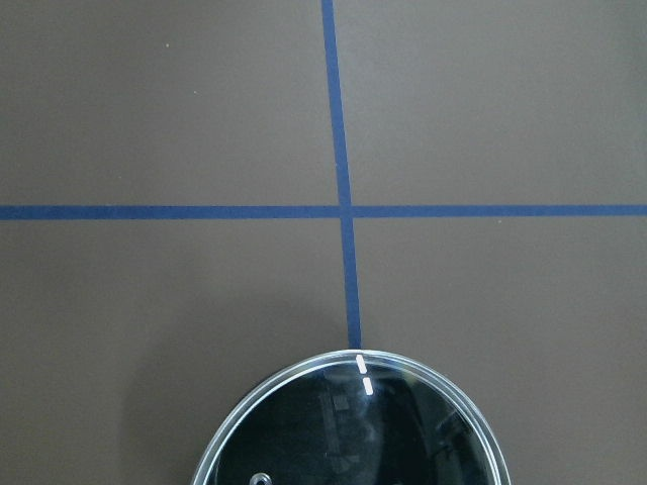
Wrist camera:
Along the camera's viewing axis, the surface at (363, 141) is 38 centimetres out.
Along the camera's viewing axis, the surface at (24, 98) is 33 centimetres out.
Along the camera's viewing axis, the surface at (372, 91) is 39 centimetres out.
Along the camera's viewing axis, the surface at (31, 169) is 32 centimetres out.
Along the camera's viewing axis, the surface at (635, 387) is 39 centimetres out.
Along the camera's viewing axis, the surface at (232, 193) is 35 centimetres out.
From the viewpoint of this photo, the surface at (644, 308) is 41 centimetres away.
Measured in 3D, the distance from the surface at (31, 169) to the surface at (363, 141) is 24 centimetres.
